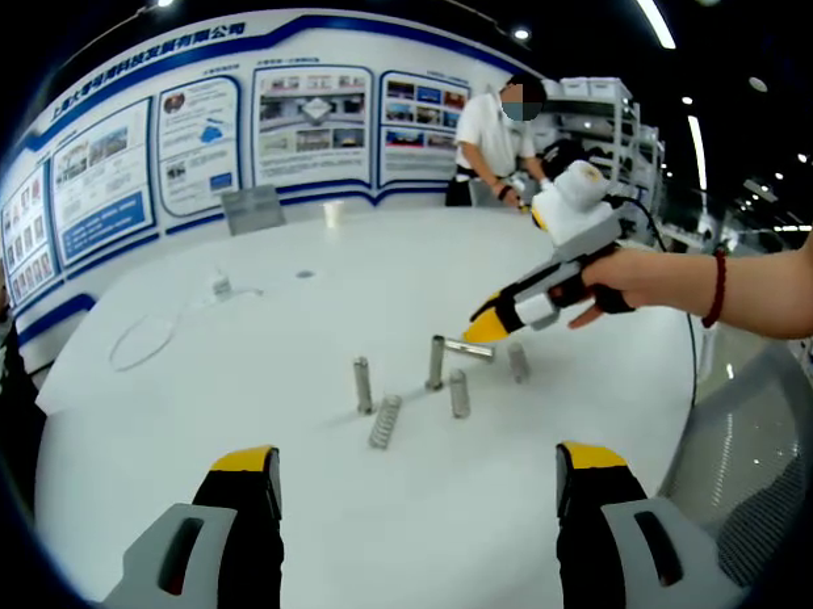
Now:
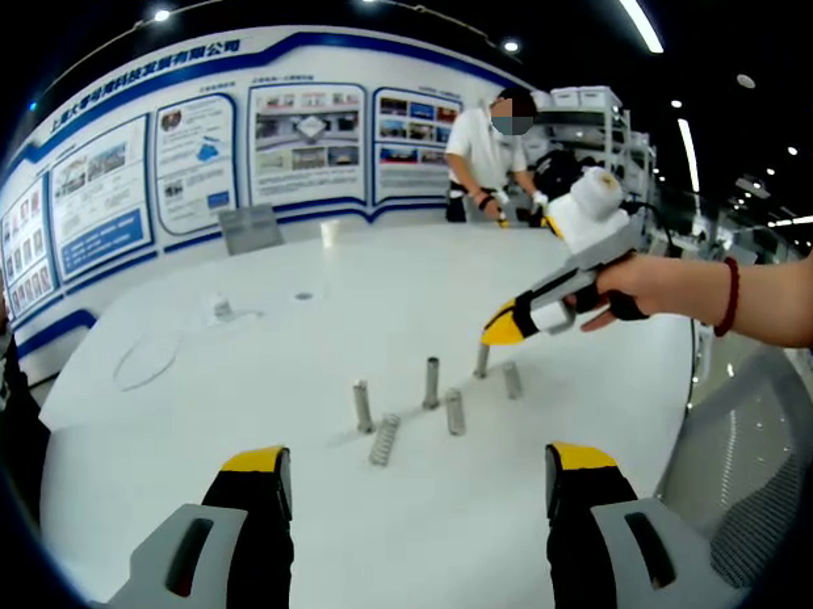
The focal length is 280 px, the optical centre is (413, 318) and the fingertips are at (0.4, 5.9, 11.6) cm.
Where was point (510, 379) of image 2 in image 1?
[516, 362]
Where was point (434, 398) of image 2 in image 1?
[437, 379]
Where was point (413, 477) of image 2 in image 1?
[414, 460]
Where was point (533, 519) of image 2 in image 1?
[538, 508]
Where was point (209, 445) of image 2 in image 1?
[205, 428]
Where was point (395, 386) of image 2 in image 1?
[397, 364]
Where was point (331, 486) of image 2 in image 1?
[329, 469]
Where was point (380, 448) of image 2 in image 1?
[381, 430]
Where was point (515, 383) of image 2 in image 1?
[521, 366]
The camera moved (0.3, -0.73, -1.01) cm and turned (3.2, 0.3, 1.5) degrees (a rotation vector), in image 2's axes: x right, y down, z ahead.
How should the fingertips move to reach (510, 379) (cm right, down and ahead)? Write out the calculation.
Same point in image 1: (516, 362)
Lens distortion: small
Without the rotation = (516, 362) rotated by (-3.2, -0.3, -1.5) degrees = (517, 375)
Shift in x = 517 - 510 = 7 px, too small to triangulate
Depth by eye ≈ 30.0 cm
Right of the camera ≈ 11.1 cm
Down from the camera ≈ 7.1 cm
Offset = (right, down, depth) - fingertips = (11.1, 7.1, 30.0) - (0.4, 5.9, 11.6) = (10.7, 1.2, 18.4) cm
Would closing now pinch that exact spot? no
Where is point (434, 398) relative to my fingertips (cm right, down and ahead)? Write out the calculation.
Same point in image 1: (437, 379)
Lens distortion: small
Without the rotation = (437, 379) rotated by (-3.2, -0.3, -1.5) degrees = (438, 395)
Shift in x = 438 - 434 = 4 px, too small to triangulate
Depth by eye ≈ 27.0 cm
Right of the camera ≈ 2.1 cm
Down from the camera ≈ 8.0 cm
Offset = (right, down, depth) - fingertips = (2.1, 8.0, 27.0) - (0.4, 5.9, 11.6) = (1.7, 2.1, 15.4) cm
Would closing now pinch that exact spot? no
